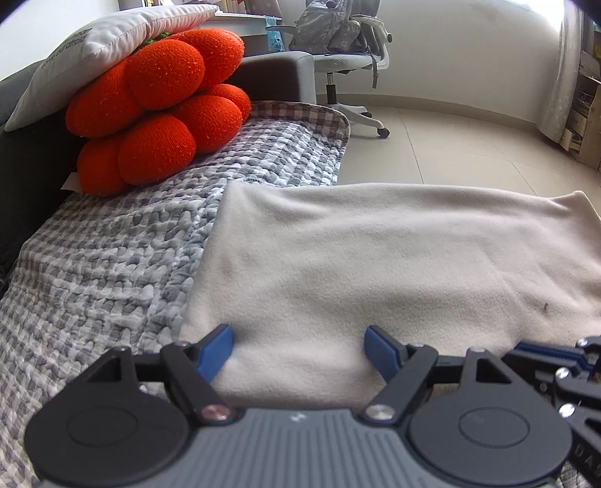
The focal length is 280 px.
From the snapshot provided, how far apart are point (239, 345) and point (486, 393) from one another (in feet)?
0.421

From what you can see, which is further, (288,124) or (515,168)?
(515,168)

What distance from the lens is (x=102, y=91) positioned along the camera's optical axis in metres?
0.288

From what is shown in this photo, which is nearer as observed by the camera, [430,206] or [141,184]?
[430,206]

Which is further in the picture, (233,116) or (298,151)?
(298,151)

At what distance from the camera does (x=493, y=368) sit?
0.255 feet

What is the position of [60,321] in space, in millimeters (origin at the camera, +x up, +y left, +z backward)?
(-65, 271, -232)

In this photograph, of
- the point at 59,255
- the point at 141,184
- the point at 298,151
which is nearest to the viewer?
the point at 59,255

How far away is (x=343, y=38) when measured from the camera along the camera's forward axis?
3.326 feet

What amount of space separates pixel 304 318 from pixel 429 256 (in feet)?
0.330

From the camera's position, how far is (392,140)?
4.357 ft

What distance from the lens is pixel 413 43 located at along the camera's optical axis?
1.378 m

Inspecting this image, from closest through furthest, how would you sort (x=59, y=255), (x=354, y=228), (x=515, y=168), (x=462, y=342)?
1. (x=462, y=342)
2. (x=354, y=228)
3. (x=59, y=255)
4. (x=515, y=168)

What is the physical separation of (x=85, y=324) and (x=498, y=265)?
0.381 meters

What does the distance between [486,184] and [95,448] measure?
1.371 metres

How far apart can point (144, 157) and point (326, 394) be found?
0.401 m

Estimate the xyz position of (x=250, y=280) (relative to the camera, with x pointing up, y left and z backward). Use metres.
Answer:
(-0.010, 0.030, -0.182)

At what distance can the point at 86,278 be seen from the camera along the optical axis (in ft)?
0.888

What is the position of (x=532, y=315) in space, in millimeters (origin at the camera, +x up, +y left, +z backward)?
(-35, -161, -140)

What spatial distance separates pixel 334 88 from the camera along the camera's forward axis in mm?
1301

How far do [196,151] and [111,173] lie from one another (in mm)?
149

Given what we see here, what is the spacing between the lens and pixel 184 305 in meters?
0.209

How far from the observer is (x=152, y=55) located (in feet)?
0.951
